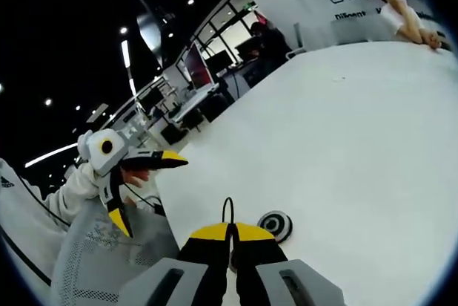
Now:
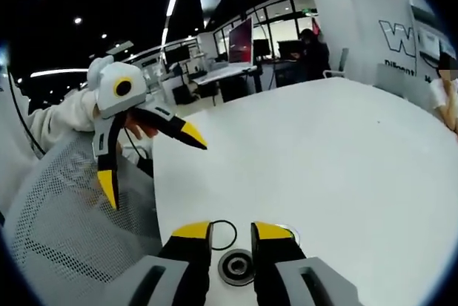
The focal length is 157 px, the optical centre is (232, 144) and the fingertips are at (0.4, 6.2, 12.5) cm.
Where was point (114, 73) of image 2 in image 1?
[95, 139]
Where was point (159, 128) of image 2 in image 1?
[148, 167]
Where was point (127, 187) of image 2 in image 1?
[151, 233]
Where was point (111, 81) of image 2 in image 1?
[95, 146]
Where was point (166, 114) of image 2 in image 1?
[147, 153]
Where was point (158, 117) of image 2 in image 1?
[143, 158]
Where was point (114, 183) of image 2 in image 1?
[124, 219]
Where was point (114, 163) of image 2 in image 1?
[120, 203]
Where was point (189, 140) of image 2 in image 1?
[171, 162]
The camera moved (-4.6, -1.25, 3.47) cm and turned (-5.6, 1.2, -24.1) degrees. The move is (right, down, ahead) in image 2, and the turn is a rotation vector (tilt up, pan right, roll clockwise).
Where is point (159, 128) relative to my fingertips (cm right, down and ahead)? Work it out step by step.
Match in image 1: (148, 167)
Lens distortion: too large to triangulate
Estimated depth ≈ 22.7 cm
Right of the camera ≈ -11.4 cm
Down from the camera ≈ -2.4 cm
From the fingertips = (right, down, depth) - fingertips = (-11.4, -2.4, 22.7) - (0.4, 6.2, 12.5) = (-11.8, -8.6, 10.2) cm
Is that point where the fingertips would close? no
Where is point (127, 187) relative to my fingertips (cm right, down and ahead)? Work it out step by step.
Match in image 1: (151, 233)
Lens distortion: too large to triangulate
Estimated depth ≈ 22.2 cm
Right of the camera ≈ -18.1 cm
Down from the camera ≈ 7.5 cm
From the fingertips = (right, down, depth) - fingertips = (-18.1, 7.5, 22.2) - (0.4, 6.2, 12.5) = (-18.5, 1.3, 9.7) cm
Is that point where the fingertips would close? no
